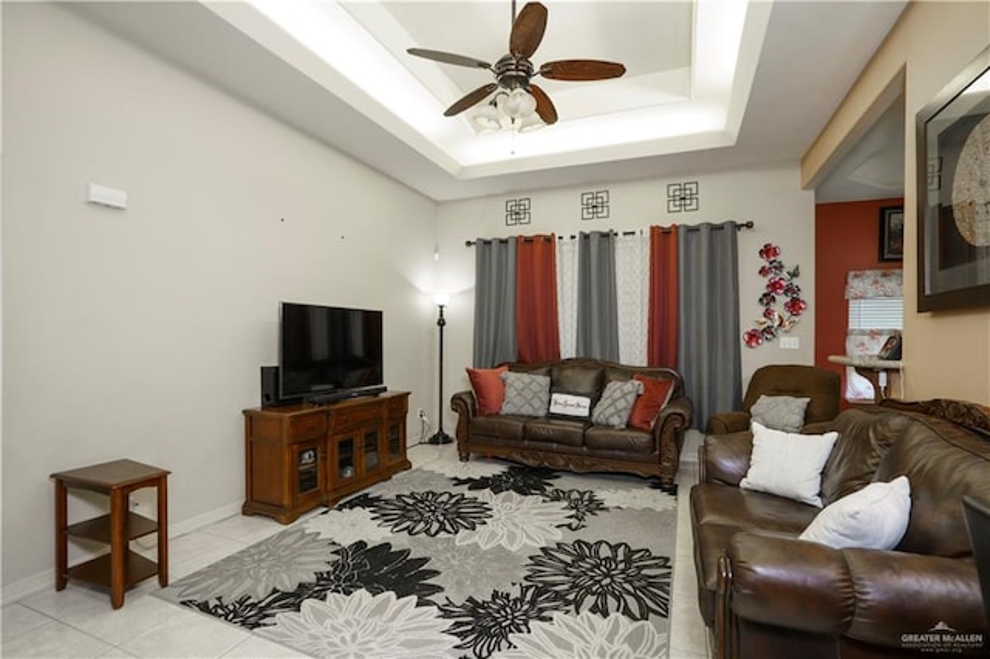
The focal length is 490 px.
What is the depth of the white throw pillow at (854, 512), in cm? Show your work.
Edge pixels: (800, 534), (905, 533)
True size ≈ 31.3 cm
Apparent size = √((905 − 800)² + (534 − 533)²) = 105 px
Distance from the camera = focal length × true size ÷ apparent size = 490 × 31.3 ÷ 105 = 146.1 cm
